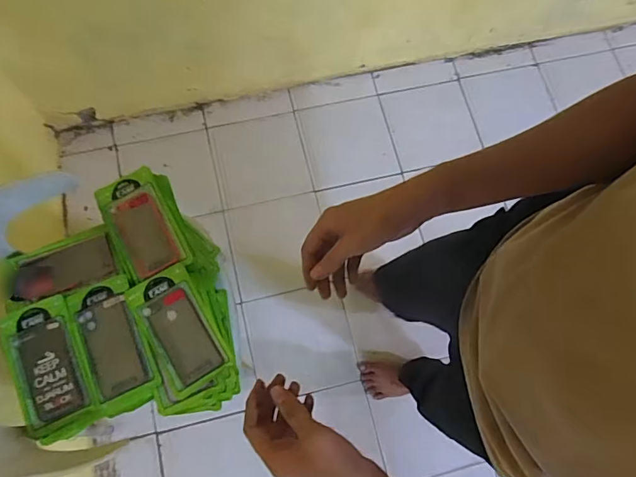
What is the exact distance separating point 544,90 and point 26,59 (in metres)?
1.56

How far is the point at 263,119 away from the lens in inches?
60.46

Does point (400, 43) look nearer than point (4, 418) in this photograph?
No

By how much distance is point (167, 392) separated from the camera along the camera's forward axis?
770mm

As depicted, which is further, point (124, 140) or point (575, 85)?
point (575, 85)

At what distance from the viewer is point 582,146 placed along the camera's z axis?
423mm

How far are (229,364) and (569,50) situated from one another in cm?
162.5

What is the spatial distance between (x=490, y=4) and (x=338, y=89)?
0.52m

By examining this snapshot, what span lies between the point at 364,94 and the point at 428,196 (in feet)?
3.96

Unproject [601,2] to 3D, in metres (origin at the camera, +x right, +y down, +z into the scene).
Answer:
(0.934, -0.777, 1.545)

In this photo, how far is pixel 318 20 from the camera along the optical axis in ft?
4.24

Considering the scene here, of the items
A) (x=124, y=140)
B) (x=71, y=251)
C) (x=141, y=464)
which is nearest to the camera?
(x=71, y=251)

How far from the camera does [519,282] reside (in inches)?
15.89

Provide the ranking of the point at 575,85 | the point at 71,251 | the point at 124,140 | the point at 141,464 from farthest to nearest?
the point at 575,85 → the point at 124,140 → the point at 141,464 → the point at 71,251

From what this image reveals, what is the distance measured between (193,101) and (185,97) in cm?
2.9

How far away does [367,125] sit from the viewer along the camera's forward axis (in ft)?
5.06

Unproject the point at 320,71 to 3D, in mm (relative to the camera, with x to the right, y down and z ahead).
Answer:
(9, -541, 1517)

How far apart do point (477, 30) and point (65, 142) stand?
136.0 centimetres

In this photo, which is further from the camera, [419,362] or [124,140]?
[124,140]

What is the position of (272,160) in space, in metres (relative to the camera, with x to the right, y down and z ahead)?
(-0.146, -0.249, 1.502)

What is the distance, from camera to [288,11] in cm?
123.2

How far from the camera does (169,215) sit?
2.873 feet

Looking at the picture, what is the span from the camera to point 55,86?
1.22 m
